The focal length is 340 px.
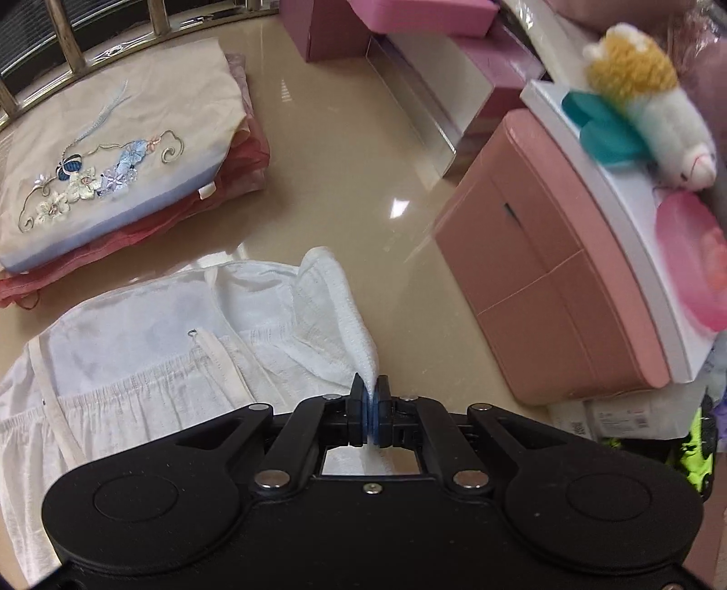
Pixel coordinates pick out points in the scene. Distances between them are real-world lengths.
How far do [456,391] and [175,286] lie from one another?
22.1cm

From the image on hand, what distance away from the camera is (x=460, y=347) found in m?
0.252

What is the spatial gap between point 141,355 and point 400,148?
0.914 feet

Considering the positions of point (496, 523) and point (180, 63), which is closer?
point (496, 523)

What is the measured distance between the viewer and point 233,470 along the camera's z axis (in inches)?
2.46

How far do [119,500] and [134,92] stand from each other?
0.317 meters

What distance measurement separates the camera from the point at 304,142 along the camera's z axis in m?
0.275

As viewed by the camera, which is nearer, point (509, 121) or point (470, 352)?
point (509, 121)

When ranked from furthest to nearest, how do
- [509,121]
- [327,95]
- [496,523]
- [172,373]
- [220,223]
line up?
[327,95] > [220,223] > [172,373] > [509,121] > [496,523]

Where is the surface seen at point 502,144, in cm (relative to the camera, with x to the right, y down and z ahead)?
(7.3, -8.6, 16.5)

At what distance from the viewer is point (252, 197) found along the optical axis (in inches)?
9.84

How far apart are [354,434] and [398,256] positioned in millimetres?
181

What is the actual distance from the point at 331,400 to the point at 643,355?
0.152 metres

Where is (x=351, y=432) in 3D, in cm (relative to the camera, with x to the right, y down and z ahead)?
(-0.7, 4.2, 9.9)

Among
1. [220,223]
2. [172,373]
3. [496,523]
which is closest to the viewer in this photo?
[496,523]

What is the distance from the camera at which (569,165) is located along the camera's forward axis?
155mm

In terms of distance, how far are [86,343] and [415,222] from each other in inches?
11.18

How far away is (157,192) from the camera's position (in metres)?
0.185

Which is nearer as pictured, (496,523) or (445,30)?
(496,523)

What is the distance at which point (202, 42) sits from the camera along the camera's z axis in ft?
0.724

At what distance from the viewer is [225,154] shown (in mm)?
190

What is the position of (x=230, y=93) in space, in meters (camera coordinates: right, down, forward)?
(-0.105, -0.151, 0.200)

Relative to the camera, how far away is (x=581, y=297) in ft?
0.508
